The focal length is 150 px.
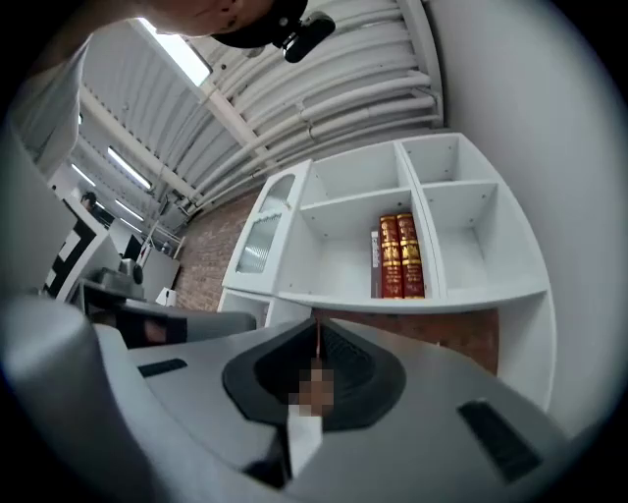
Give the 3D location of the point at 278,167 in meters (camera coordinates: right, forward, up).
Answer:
(-0.413, 1.450, 0.856)

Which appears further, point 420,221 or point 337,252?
point 337,252

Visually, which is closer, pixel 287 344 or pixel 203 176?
pixel 287 344

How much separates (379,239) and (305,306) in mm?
358

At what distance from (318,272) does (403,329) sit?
40.9 centimetres

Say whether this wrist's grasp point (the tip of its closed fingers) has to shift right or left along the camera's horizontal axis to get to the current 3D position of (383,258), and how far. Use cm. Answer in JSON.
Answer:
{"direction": "right", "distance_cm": 19.1}

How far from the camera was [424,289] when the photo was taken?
12.27 inches

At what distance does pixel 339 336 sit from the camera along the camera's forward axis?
87mm

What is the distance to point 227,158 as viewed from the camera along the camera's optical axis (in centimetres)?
179.1

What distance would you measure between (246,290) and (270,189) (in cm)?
53.1

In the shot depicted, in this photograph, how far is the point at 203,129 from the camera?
4.468ft

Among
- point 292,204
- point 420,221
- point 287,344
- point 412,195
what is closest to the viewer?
point 287,344

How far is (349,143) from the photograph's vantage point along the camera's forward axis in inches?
45.15

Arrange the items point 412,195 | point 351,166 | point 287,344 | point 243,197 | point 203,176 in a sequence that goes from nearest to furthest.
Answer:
1. point 287,344
2. point 412,195
3. point 351,166
4. point 243,197
5. point 203,176

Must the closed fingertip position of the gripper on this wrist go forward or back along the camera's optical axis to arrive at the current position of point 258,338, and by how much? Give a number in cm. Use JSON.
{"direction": "back", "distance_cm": 3.1}

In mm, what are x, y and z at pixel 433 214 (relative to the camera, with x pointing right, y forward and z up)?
(396, 425, 112)

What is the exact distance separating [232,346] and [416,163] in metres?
0.813

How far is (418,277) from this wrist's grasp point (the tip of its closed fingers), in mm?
343

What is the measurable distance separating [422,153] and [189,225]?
13.646 ft

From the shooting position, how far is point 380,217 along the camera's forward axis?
456 millimetres

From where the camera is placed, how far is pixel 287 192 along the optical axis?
662mm

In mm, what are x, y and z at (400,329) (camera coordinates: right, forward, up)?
(308, 463, -301)

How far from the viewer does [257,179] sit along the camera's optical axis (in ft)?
5.381

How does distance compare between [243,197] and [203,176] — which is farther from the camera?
[203,176]

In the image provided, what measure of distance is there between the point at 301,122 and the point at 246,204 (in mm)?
1059

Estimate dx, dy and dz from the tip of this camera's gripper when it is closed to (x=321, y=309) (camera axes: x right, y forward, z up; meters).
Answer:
(0.027, 0.531, -0.226)

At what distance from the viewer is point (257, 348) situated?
0.216 feet
